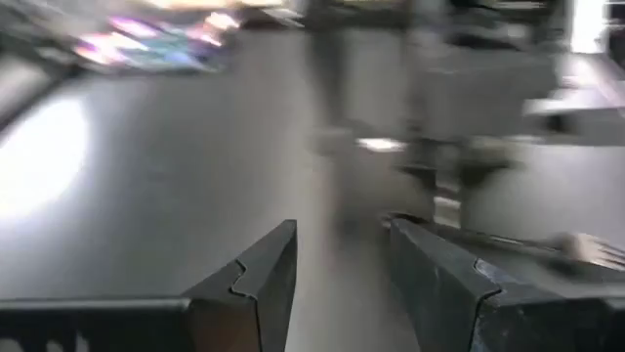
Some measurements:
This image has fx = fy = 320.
**Tell me how far into the scene the spot at pixel (471, 267) sits, measured from the camera. I need it in cm. Leave out the unit.**
7.0

**What's the distance from my viewpoint to the spot at pixel (8, 193), in cm? Leave out the unit.**
31.1

**How far does the camera sit from the spot at pixel (260, 113), in cm? Leave out the unit.**
36.6

**Under 30 cm from the camera, the spot at pixel (382, 47)?**
no

**For this image, is the spot at pixel (77, 26) less than 79 cm away from the camera?**
yes

**Say the depth of the spot at pixel (277, 44). I need it in cm. Leave out the unit.**
48.7

**What's the camera depth reading for the spot at pixel (328, 23), in cm? Leave out the unit.**
52.1

